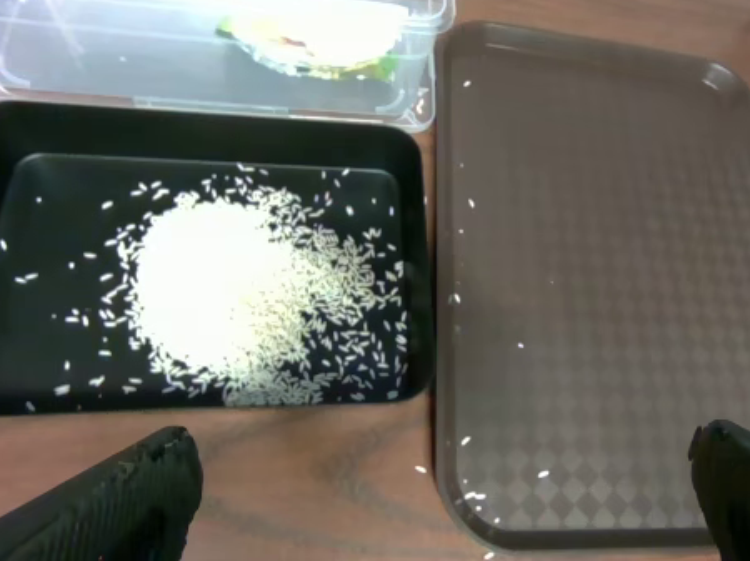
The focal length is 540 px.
- What's the forward offset of the black tray @ (65, 153) from the fingertips along the tool axis?
- roughly 0.28 m
- gripper to the black tray @ (65, 153): go left or go right?
- left
